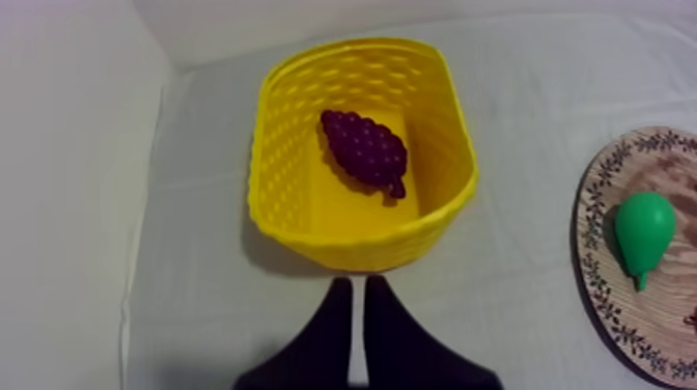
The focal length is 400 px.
| camera depth of the pear at column 644, row 230 | 31.0 cm |
| dist the pear at column 644, row 230 to the yellow basket at column 436, row 223 | 22.0 cm |
| depth of the yellow basket at column 436, row 223 | 30.1 cm |
| nearer to lens (the spot at column 530, row 189 / the spot at column 521, row 345) | the spot at column 521, row 345 |
| depth reading for the spot at column 539, row 225 | 39.3 cm |
| the spot at column 192, row 338 camera depth | 40.2 cm |
